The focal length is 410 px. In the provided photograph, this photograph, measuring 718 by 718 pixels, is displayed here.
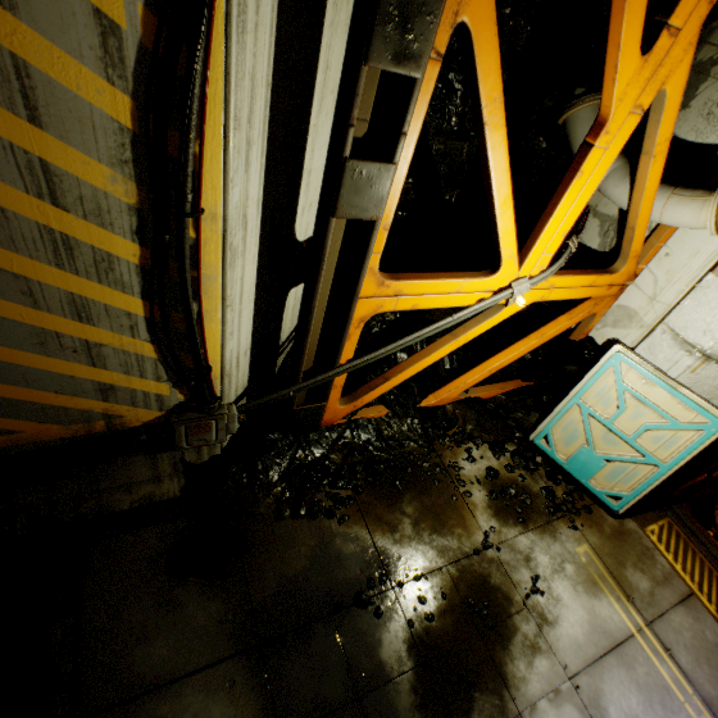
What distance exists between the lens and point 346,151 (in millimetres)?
3034

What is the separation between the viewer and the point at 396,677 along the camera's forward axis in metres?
4.00

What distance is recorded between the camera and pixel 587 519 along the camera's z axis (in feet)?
19.3

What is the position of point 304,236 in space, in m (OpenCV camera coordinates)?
(-0.60, -1.35, 4.59)

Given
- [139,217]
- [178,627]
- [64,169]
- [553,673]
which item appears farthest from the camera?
[553,673]

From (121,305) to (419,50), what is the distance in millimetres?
2800

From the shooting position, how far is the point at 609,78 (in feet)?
11.8

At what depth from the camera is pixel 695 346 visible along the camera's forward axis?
5154 mm

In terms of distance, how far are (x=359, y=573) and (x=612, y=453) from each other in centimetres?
401

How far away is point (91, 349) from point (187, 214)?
4.88 ft

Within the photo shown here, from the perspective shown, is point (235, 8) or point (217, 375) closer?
point (235, 8)

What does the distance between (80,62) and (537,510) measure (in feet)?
21.5

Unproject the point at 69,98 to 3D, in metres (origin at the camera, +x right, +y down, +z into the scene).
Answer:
(-1.54, -1.39, 2.27)

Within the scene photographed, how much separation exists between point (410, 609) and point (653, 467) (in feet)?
12.7

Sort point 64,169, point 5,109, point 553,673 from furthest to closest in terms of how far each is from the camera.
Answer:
point 553,673, point 64,169, point 5,109

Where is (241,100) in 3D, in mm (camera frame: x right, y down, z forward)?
(-732, -1618, 2640)

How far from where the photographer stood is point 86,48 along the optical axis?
2.16 meters

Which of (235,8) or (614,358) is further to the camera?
(614,358)

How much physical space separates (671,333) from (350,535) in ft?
16.3

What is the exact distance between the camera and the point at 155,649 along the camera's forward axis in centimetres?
373

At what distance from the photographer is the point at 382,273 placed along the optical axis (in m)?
4.25

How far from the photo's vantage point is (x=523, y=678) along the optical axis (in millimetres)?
4235

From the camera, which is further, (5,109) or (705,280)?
(705,280)
